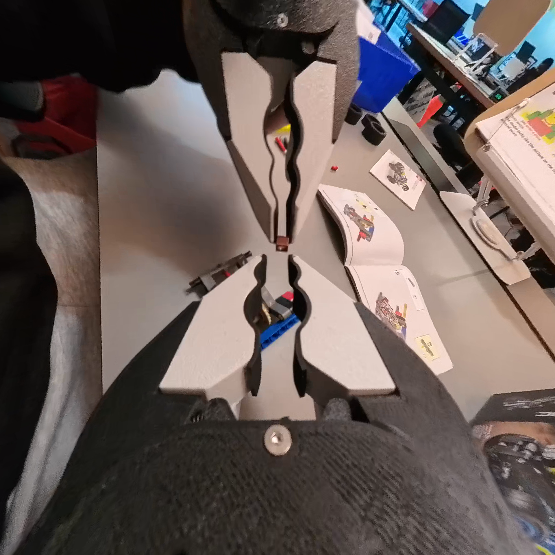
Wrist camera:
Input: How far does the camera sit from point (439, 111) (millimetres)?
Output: 3191 millimetres
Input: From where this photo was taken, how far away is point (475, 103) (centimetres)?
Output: 148.6 centimetres
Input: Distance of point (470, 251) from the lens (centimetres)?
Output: 43.1 centimetres
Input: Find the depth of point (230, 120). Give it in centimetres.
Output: 12.8 centimetres
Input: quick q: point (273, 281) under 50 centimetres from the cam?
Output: yes
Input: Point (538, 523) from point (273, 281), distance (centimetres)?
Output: 22.1 centimetres
